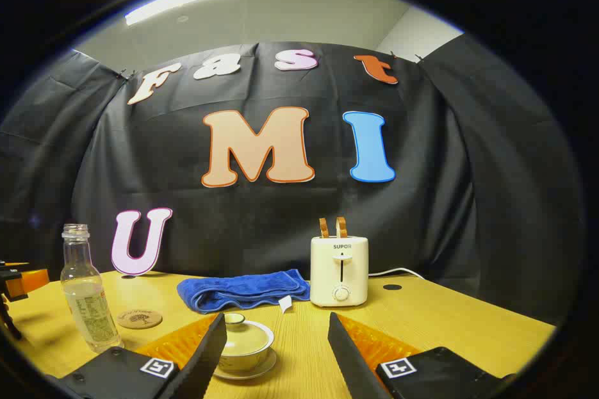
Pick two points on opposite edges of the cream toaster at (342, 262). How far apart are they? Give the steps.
Physical size ≈ 13.3 cm
Endpoints: (310, 262), (368, 262)
Apparent size = 368 − 310 = 58 px
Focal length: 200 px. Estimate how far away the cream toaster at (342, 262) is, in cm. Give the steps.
Depth = focal length × physical size / apparent size = 200 × 13.3 / 58 = 45.9 cm
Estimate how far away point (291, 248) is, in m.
0.718
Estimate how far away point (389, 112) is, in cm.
63.1
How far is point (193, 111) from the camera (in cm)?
66.0
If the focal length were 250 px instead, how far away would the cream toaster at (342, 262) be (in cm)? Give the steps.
Depth = focal length × physical size / apparent size = 250 × 13.3 / 58 = 57.3 cm
